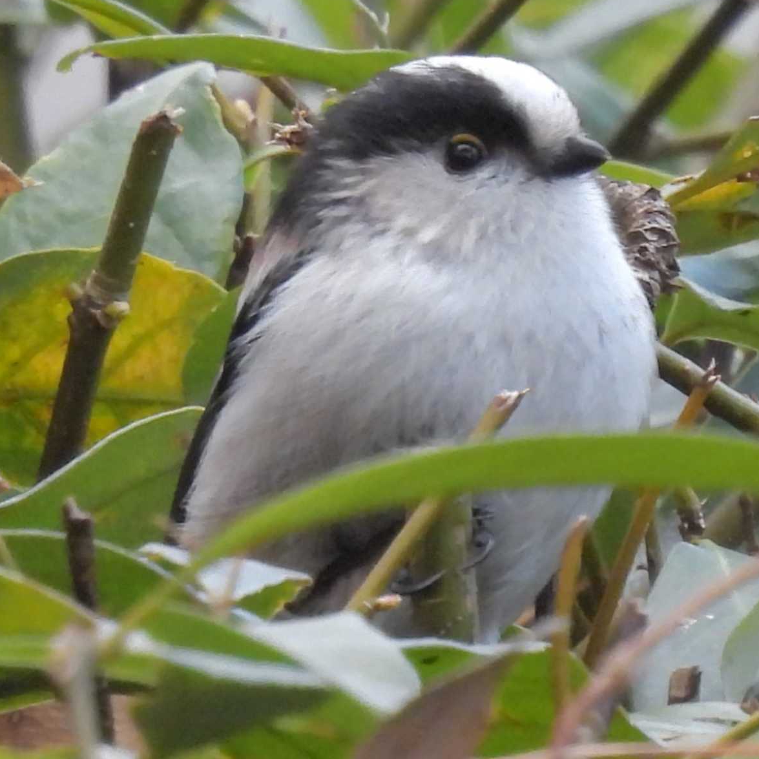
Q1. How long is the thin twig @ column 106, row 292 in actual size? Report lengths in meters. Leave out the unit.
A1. 0.040

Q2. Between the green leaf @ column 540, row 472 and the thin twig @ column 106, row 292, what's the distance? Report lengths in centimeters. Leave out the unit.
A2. 8.8

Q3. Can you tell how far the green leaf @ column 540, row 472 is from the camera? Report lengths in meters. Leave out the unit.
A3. 0.225

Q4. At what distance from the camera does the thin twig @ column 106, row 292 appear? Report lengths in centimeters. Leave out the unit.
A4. 30.1

